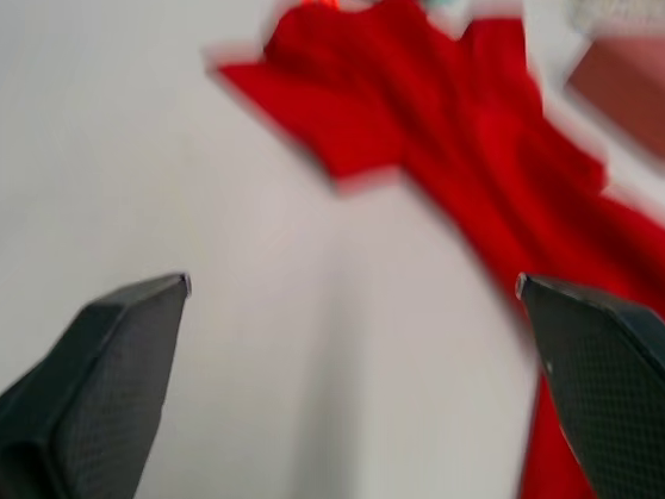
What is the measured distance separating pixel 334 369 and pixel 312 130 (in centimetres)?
13.6

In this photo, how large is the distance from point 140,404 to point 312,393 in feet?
0.287

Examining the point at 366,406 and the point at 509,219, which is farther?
the point at 509,219

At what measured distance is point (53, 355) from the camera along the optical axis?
64mm

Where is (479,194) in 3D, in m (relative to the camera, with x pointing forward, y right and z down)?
(0.249, 0.079, -0.029)

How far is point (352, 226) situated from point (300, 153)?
0.053m

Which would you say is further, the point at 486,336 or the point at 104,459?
the point at 486,336

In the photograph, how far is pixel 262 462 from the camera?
0.446 ft

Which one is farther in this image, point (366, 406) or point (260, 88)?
point (260, 88)

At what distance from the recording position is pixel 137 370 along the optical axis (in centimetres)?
7.3

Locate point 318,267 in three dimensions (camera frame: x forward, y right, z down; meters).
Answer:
(0.191, -0.006, 0.007)

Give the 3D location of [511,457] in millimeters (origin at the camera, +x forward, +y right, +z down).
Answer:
(158, 61, 70)

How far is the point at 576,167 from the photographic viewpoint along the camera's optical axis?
0.285 meters

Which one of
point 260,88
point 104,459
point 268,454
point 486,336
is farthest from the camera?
point 260,88

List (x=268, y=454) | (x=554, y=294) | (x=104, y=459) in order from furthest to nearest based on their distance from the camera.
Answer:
(x=268, y=454)
(x=554, y=294)
(x=104, y=459)

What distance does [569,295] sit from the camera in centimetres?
8.4

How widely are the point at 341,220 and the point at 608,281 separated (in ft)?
0.453

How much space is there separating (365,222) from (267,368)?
0.087 meters

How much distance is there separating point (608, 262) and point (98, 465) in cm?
25.0

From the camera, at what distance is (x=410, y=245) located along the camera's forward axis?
0.214 metres

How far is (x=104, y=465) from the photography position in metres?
0.064

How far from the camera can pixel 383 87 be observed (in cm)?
29.2

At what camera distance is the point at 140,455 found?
0.248ft
